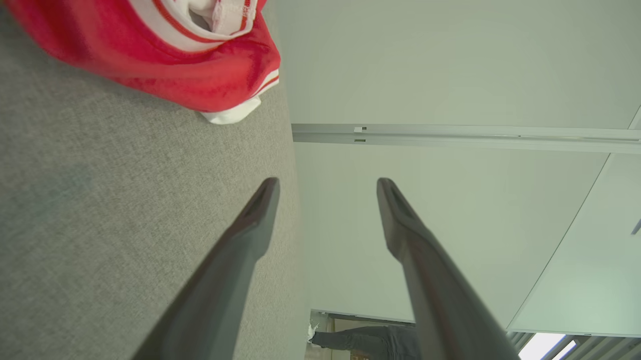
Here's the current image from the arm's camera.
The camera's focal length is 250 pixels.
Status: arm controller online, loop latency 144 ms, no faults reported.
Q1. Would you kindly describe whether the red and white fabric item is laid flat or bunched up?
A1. The red and white fabric item is bunched up.

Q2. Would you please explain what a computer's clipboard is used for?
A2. It temporarily holds copied or cut data so that it can be pasted elsewhere.

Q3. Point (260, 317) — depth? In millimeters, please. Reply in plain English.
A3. 291 millimetres from the camera.

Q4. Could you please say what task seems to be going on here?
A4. The gripper seems to be getting ready to handle a piece of clothing, though the exact task isn't certain.

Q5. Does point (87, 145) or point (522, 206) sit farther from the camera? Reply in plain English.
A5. Point (522, 206) lies farther out.

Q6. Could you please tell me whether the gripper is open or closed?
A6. It is open.

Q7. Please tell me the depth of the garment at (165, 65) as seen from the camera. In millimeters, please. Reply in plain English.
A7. 100 millimetres or so.

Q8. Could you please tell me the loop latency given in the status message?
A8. 144 ms

